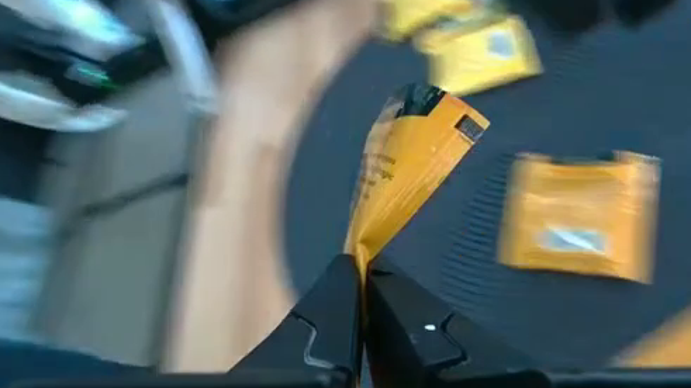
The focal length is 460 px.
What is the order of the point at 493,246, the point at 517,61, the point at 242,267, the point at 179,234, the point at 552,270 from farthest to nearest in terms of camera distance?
the point at 179,234 → the point at 242,267 → the point at 517,61 → the point at 493,246 → the point at 552,270

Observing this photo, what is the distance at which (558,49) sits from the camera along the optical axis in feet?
1.058

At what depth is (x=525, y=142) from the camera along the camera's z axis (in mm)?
300

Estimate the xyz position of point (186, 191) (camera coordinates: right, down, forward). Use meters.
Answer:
(-0.160, -0.002, 0.454)

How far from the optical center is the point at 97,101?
0.648 m

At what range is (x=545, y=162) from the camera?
11.27 inches

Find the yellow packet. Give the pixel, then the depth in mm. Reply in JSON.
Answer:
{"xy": [366, 243], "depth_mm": 97}

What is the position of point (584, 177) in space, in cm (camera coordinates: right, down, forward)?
(13.7, -0.9, 26.8)

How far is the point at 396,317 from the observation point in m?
0.076

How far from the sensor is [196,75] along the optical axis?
0.499 metres

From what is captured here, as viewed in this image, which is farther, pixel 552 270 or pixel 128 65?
pixel 128 65

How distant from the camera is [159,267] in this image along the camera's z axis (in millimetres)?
418

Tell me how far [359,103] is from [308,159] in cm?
6.5

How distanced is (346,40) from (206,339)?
30.1 centimetres

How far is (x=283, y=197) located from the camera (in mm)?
383

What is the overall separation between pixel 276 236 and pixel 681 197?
0.860 ft

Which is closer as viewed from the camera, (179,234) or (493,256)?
(493,256)

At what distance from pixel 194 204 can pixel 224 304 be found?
122 mm
